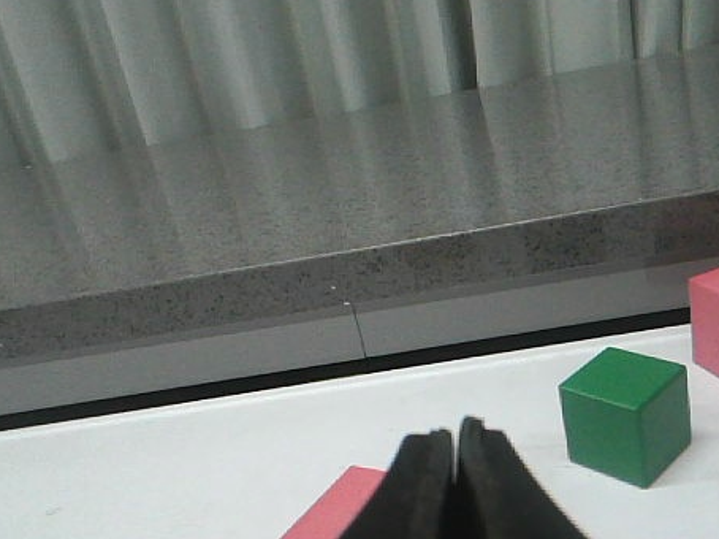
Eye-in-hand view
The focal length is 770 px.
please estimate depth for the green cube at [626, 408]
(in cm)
approximately 38.6 cm

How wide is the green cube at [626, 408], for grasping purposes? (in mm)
approximately 73 mm

